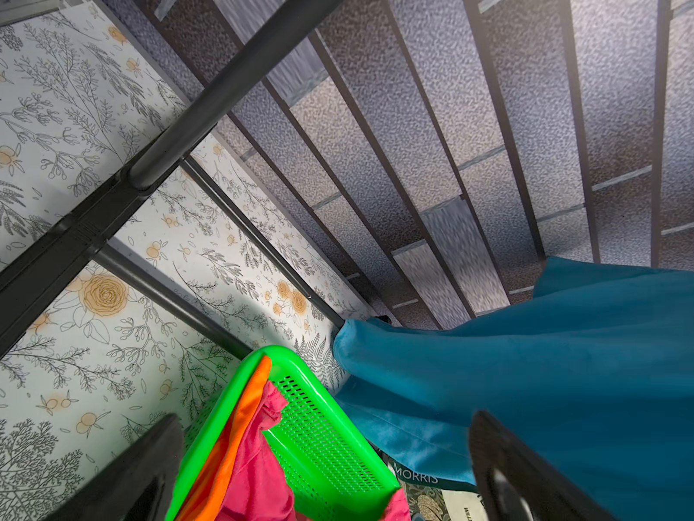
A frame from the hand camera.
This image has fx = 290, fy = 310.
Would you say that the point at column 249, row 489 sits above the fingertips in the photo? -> no
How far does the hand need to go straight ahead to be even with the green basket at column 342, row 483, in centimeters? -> about 18.4 centimeters
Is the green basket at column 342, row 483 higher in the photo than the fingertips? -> no
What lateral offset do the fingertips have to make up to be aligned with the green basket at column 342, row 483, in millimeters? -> right 29 millimeters
